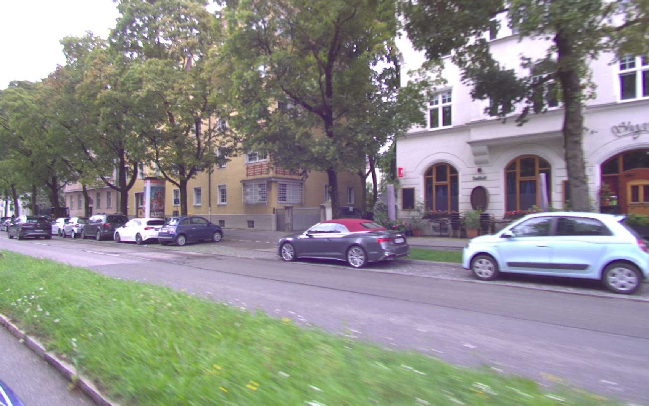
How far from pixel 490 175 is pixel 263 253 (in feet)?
36.5

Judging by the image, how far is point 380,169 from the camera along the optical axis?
25349 millimetres

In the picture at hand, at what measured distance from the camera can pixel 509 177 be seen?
18416mm

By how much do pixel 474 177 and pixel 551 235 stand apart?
10.8 meters

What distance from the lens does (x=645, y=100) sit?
48.8ft

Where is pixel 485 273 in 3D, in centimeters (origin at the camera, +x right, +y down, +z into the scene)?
(368, 157, 895)

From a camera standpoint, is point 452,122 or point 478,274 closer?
point 478,274

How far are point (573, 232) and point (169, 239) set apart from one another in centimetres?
1657

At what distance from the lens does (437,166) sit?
20.2 metres

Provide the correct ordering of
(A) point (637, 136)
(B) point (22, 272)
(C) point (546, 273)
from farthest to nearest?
(A) point (637, 136) > (C) point (546, 273) > (B) point (22, 272)

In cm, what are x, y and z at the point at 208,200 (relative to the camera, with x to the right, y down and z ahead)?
(-1007, -22, 3259)

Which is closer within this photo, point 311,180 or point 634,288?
point 634,288

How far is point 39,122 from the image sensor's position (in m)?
23.8

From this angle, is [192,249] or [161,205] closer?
[192,249]

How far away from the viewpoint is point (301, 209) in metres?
30.1

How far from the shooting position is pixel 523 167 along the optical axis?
1763 centimetres

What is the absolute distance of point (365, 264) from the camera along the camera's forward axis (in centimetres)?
1090

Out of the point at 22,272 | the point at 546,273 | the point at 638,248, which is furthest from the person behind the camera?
the point at 546,273

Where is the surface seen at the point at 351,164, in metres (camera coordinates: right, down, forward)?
(1.00, -1.43, 14.52)

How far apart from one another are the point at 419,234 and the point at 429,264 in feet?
28.2

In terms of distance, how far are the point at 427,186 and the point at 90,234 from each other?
2138 cm

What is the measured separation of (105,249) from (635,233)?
1971cm

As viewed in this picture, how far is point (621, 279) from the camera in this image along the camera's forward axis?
7539 mm
